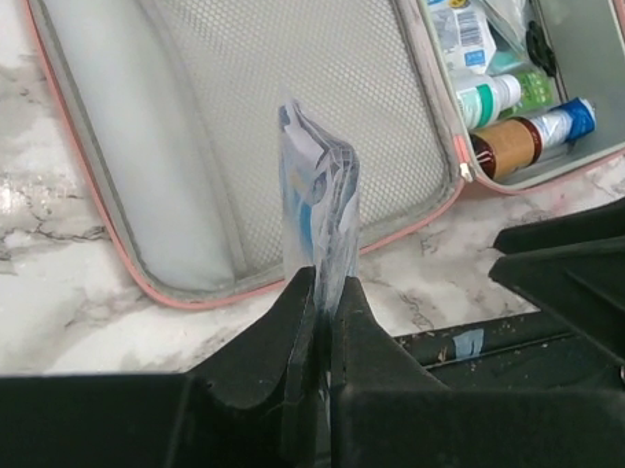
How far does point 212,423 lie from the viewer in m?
0.044

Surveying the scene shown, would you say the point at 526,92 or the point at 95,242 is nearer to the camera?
the point at 95,242

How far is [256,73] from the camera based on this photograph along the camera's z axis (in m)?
0.323

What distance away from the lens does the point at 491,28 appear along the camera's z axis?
1.419 feet

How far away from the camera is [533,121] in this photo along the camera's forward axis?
44.9 cm

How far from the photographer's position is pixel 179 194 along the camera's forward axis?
0.351m

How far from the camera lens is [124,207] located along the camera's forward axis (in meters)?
0.339

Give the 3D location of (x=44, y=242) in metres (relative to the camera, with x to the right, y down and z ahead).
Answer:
(-0.154, 0.005, 0.319)

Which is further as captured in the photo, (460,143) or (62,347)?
(460,143)

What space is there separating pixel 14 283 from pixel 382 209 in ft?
0.726

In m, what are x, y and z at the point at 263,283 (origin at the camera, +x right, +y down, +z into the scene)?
(-0.031, 0.031, 0.347)

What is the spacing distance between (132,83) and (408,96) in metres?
0.174

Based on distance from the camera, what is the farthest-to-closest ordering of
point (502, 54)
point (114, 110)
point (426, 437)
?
point (502, 54)
point (114, 110)
point (426, 437)

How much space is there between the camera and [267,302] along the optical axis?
1.226ft

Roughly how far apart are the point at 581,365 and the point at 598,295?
0.949ft

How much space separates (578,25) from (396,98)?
0.254m

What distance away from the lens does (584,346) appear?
510 millimetres

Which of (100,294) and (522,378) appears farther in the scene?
(522,378)

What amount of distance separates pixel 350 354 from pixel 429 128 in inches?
11.31

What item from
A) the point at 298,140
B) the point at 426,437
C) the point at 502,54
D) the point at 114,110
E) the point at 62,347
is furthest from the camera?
the point at 502,54

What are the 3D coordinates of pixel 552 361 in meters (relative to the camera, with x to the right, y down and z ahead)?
(0.225, 0.119, 0.489)

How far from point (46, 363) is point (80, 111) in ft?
0.487

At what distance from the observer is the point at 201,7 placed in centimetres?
32.2
